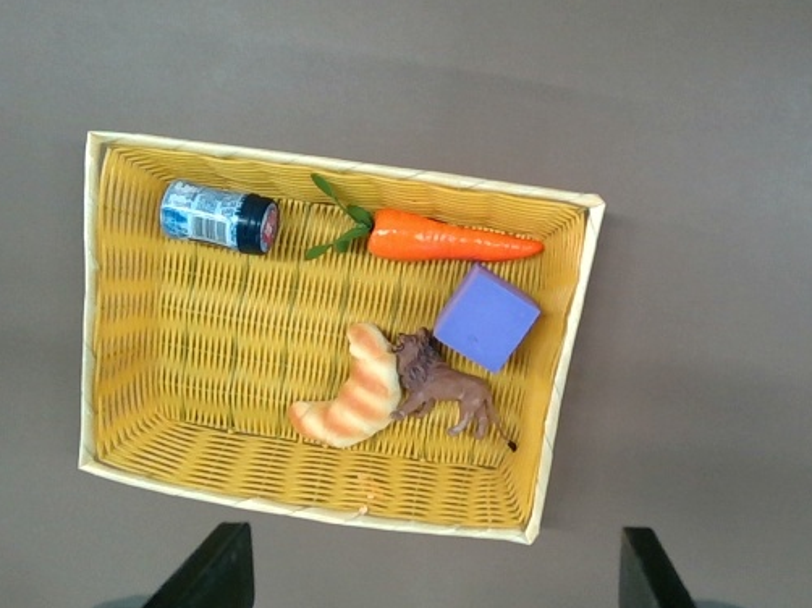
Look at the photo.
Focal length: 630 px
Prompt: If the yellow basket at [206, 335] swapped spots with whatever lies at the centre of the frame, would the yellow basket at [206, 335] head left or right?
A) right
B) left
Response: A

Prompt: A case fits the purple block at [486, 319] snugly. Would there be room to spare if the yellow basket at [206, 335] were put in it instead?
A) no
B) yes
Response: A

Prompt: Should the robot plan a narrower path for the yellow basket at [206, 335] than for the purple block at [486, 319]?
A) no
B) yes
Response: A

